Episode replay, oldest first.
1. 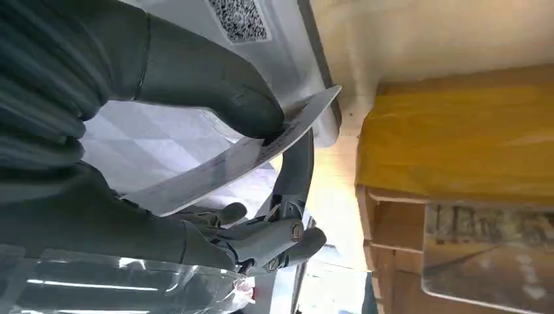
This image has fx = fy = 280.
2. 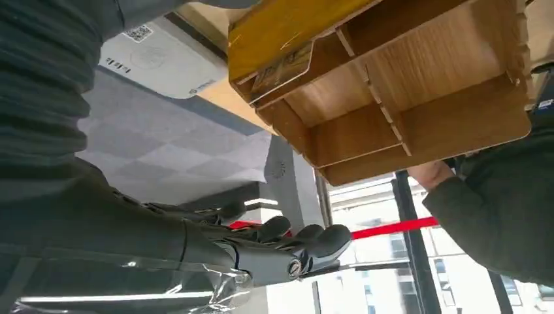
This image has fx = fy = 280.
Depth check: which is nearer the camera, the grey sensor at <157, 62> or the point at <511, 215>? The grey sensor at <157, 62>.
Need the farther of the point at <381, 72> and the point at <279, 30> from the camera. The point at <381, 72>.
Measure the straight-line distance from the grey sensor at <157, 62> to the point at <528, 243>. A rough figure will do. About 84 centimetres.
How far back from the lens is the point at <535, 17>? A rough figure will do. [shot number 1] About 11 centimetres.
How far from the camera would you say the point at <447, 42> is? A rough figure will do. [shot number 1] About 13 centimetres.
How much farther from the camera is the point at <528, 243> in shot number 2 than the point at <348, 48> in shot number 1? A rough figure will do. 50 centimetres.
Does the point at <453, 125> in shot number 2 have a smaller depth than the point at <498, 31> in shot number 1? No.
